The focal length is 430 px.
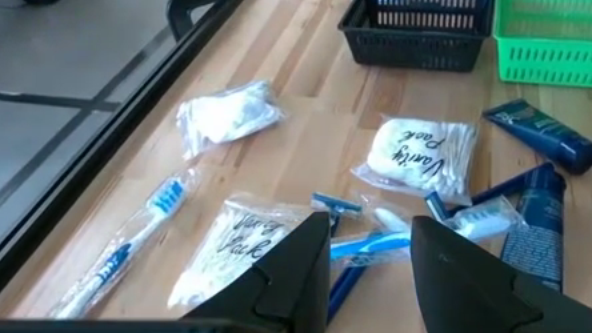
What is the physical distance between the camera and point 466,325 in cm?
7.1

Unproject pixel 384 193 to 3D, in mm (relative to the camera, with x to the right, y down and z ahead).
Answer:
(74, 23, 355)

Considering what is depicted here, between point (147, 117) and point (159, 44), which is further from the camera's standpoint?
point (159, 44)

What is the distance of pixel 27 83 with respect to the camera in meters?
2.568

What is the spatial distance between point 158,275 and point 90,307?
5.0cm

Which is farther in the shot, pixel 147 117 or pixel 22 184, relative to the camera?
pixel 22 184

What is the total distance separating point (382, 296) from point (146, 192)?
0.790 ft

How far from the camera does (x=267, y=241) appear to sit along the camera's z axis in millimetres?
315

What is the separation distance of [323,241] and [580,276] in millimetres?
271

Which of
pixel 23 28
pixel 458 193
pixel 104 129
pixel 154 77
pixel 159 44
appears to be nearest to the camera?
pixel 458 193

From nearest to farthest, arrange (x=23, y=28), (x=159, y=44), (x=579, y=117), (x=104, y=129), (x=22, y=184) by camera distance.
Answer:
(x=579, y=117) < (x=104, y=129) < (x=22, y=184) < (x=159, y=44) < (x=23, y=28)

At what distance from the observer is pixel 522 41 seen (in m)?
0.390

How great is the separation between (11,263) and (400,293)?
0.315m

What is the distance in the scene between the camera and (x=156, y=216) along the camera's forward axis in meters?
0.374

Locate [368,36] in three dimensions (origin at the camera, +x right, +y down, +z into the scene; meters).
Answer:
(0.078, -0.139, 0.458)

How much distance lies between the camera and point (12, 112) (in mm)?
2362

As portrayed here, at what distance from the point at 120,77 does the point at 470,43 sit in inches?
92.11

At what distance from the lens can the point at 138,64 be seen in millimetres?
2507

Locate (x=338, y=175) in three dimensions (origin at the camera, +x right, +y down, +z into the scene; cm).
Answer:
(3.8, 0.8, 38.6)

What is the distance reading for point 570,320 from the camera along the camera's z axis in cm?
5.5

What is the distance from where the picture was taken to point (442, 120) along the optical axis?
1.352 feet

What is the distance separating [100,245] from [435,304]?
13.92 inches

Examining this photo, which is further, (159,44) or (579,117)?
(159,44)
